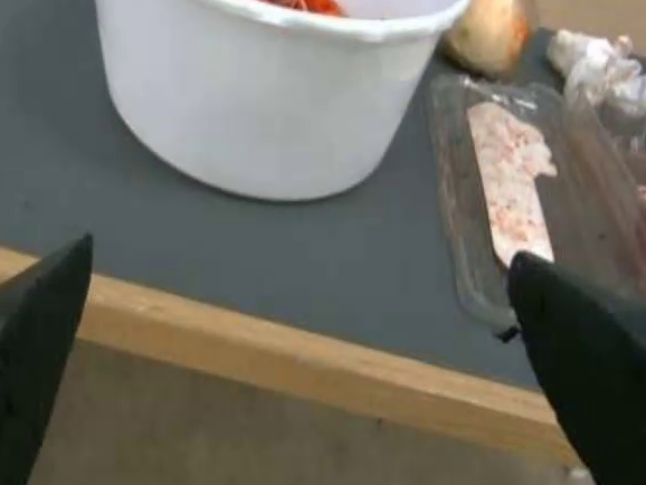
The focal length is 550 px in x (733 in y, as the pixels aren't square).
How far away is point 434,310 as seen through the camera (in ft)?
0.949

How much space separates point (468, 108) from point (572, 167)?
3.15 inches

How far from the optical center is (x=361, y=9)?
0.372m

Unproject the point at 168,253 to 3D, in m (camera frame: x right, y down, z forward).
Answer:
(-0.077, 0.004, 0.261)

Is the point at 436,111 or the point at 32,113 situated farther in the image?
the point at 436,111

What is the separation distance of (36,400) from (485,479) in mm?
1238

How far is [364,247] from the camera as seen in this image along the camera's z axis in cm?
30.5

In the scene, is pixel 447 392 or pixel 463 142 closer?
pixel 447 392

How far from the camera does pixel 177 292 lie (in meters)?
0.247

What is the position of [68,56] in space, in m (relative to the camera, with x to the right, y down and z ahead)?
(-0.170, -0.094, 0.346)

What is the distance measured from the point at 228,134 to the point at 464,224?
15.5 cm

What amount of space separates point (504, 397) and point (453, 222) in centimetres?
9.8

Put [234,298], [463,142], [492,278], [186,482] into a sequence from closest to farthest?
[234,298]
[492,278]
[463,142]
[186,482]

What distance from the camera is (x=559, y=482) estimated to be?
126.0 cm

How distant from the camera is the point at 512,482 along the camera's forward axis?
1.223 meters

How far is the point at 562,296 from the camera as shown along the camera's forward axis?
0.110 meters

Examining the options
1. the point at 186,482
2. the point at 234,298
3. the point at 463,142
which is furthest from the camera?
the point at 186,482

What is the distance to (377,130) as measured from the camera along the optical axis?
0.303 metres

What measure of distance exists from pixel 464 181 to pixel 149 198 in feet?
0.681

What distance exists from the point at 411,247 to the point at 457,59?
21.1 centimetres

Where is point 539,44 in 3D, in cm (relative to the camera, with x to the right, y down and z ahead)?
(21.0, -14.6, 56.9)

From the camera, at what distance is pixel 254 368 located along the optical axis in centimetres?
25.0

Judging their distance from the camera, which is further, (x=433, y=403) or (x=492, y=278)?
(x=492, y=278)
